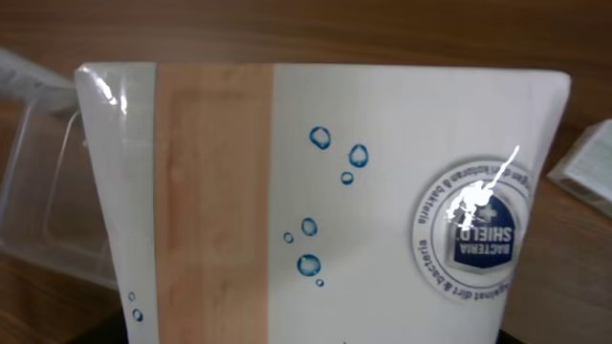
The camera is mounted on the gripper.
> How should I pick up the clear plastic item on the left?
Gently, so the thin plastic doesn't bend
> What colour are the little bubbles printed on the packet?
Blue
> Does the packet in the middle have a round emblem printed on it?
Yes, on its right side
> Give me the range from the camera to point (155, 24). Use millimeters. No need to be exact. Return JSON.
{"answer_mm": 351}
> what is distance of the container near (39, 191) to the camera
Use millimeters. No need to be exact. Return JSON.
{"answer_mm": 354}
